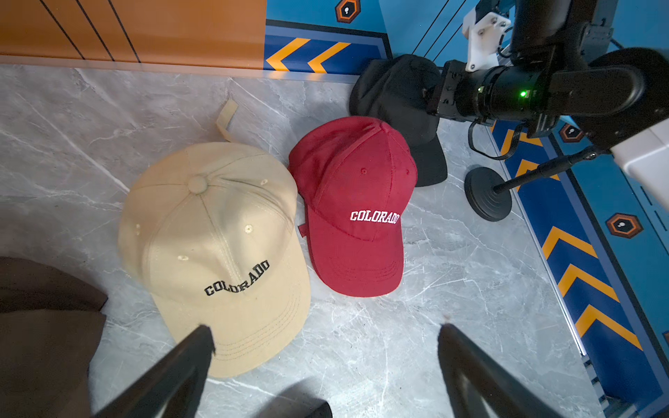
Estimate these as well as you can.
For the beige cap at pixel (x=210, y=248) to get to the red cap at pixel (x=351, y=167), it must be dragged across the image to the right.
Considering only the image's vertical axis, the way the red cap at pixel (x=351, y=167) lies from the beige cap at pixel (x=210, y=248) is up.
